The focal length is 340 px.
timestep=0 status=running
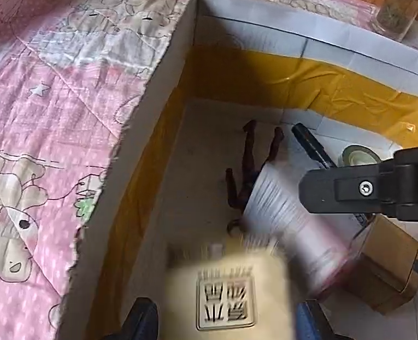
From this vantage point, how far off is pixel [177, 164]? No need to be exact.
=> approx. 27 cm
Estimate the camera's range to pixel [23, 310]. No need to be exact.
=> approx. 19 cm
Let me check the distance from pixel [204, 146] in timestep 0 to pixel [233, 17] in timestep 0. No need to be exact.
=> approx. 11 cm
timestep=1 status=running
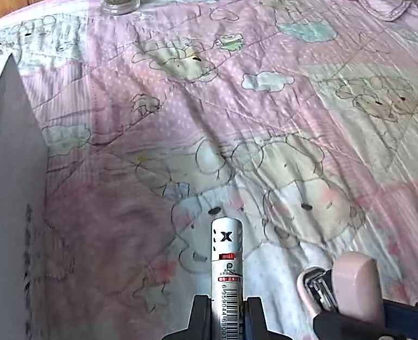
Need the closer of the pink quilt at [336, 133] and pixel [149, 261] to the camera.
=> pixel [149, 261]
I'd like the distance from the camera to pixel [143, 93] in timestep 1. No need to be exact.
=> approx. 38 cm
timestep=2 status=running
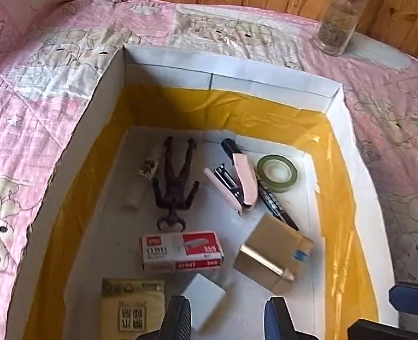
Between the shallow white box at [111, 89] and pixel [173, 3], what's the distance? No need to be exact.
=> approx. 44 cm
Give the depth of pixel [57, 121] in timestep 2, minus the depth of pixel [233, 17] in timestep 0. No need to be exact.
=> 16 cm
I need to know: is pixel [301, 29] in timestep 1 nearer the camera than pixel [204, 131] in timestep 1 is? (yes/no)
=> no
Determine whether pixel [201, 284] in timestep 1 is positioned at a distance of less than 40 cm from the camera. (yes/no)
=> yes
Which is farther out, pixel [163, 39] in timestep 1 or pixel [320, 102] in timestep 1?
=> pixel [163, 39] in timestep 1
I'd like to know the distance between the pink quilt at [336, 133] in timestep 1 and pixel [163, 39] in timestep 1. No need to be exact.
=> approx. 27 cm
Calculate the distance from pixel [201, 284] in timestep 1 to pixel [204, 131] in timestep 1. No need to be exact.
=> approx. 16 cm
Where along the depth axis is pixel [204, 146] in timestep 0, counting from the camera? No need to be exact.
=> approx. 28 cm
